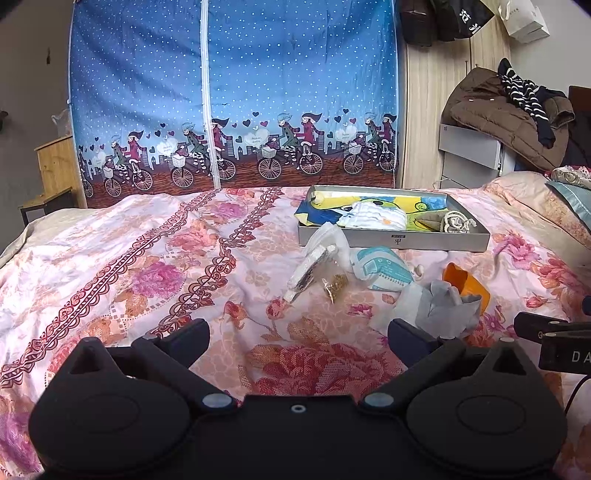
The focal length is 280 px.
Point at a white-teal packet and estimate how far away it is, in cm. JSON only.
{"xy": [384, 270], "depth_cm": 34.6}
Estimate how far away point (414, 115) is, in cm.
111.3
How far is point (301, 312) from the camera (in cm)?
32.2
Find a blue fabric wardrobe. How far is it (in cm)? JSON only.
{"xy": [233, 92], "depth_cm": 96.0}
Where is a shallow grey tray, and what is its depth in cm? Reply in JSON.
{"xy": [399, 241], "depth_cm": 44.9}
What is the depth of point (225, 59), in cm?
88.7
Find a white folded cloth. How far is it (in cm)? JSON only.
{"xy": [377, 219], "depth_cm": 49.8}
